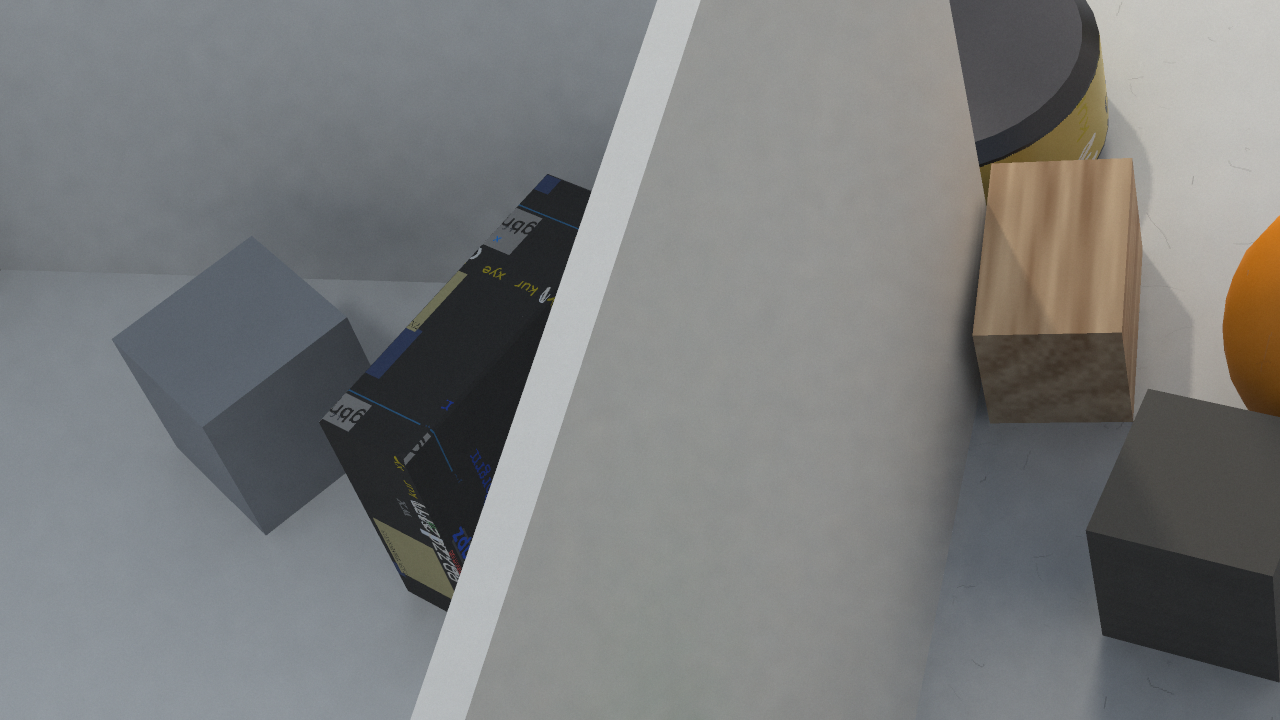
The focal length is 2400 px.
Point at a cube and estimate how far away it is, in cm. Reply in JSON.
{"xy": [248, 379], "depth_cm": 58.6}
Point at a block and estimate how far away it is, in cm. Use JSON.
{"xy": [1059, 292], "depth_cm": 56.3}
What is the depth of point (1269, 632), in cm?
50.8
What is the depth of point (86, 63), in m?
0.621
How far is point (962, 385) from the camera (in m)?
0.572
